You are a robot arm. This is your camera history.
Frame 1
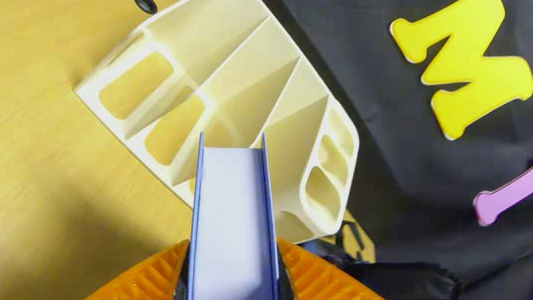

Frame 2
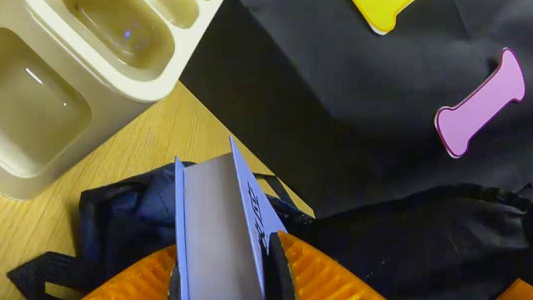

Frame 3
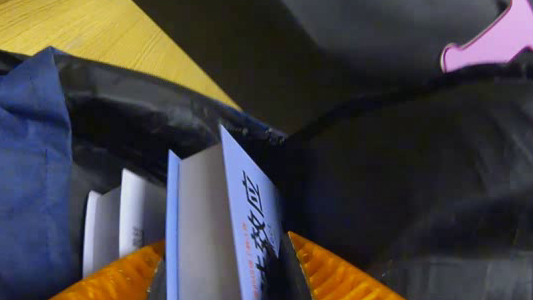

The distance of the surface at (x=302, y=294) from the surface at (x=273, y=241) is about four centimetres.
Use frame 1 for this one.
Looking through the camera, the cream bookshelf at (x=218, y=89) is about forty-eight centimetres away.
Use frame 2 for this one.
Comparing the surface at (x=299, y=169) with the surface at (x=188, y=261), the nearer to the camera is the surface at (x=188, y=261).
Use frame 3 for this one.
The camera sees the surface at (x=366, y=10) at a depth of forty-three centimetres.
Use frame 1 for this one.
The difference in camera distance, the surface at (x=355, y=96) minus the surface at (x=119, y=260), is forty-one centimetres.
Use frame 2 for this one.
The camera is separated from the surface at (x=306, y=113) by fifty-eight centimetres.
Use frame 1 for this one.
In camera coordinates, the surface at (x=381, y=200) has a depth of eighty-three centimetres.
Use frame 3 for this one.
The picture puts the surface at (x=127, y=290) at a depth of nine centimetres.
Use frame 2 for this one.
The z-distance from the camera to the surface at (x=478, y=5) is forty-eight centimetres.
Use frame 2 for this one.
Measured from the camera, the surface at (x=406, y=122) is sixty centimetres away.
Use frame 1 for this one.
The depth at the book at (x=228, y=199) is fourteen centimetres.
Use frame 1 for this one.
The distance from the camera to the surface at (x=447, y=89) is sixty-four centimetres.
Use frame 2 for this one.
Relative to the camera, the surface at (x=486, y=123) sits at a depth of fifty-eight centimetres.
